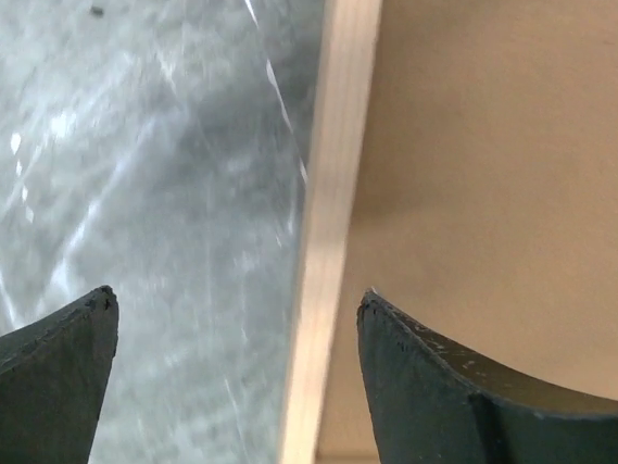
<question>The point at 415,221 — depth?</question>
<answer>Around 191 mm</answer>
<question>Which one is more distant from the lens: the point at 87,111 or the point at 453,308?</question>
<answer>The point at 453,308</answer>
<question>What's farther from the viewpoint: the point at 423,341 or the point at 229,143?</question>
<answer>The point at 229,143</answer>
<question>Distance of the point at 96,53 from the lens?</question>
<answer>Around 161 mm</answer>
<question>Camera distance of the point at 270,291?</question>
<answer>Around 206 mm</answer>
